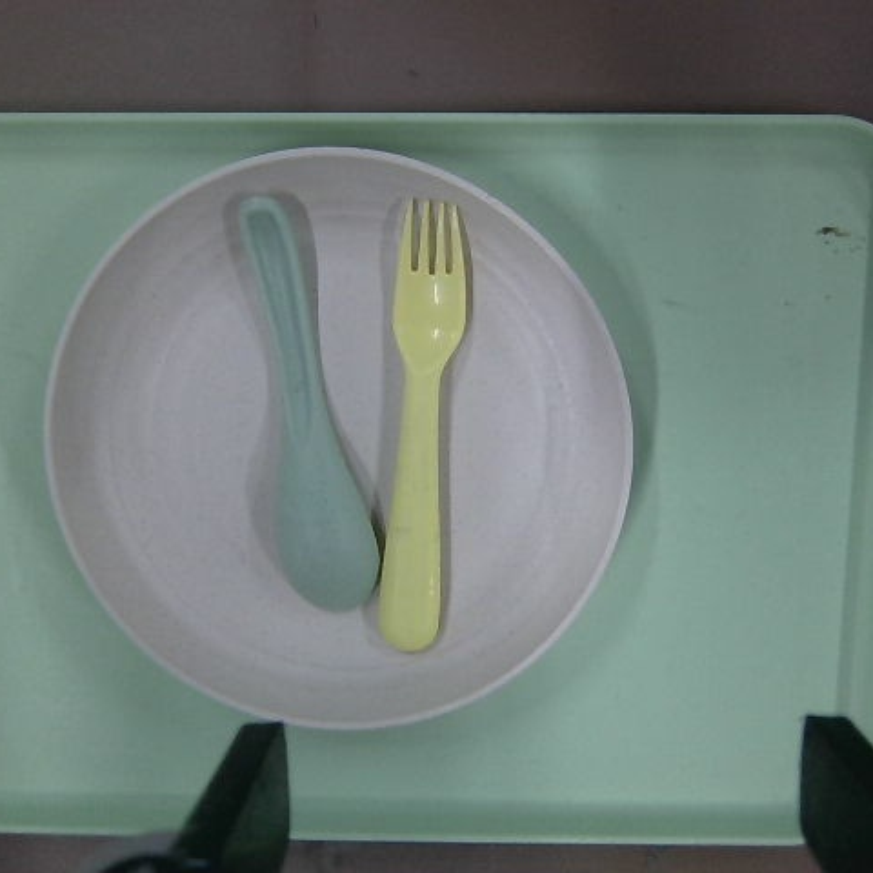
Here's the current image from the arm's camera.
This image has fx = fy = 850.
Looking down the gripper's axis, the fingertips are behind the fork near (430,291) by 0.137 m.
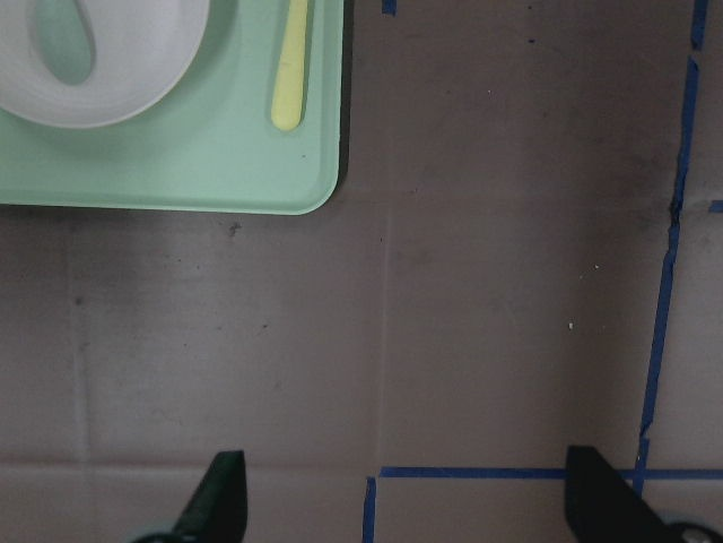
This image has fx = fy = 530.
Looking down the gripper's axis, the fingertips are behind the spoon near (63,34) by 0.233 m.
